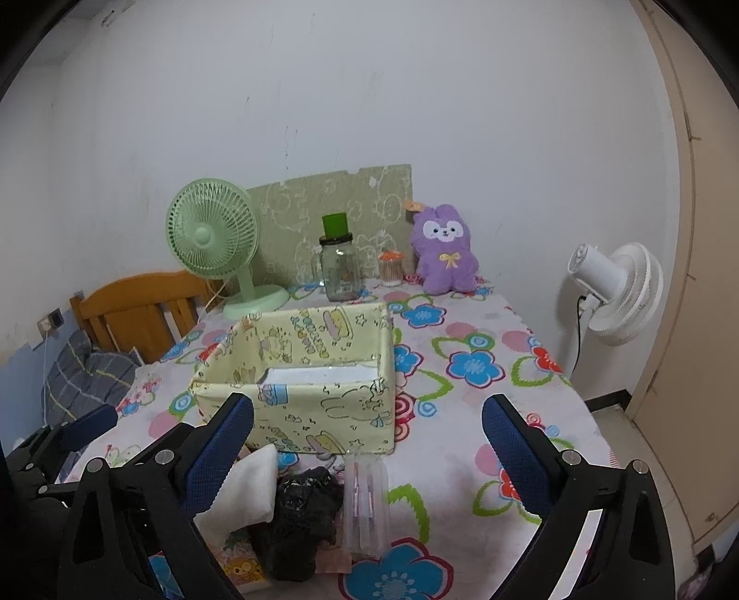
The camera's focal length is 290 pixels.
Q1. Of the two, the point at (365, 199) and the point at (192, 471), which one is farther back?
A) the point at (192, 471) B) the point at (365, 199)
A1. B)

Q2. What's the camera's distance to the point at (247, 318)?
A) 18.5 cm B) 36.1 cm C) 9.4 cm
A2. B)

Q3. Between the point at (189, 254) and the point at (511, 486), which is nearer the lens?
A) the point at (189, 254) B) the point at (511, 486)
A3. B)

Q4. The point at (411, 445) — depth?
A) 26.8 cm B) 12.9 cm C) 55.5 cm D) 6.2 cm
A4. A)

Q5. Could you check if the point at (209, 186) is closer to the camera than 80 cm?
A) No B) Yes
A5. B)

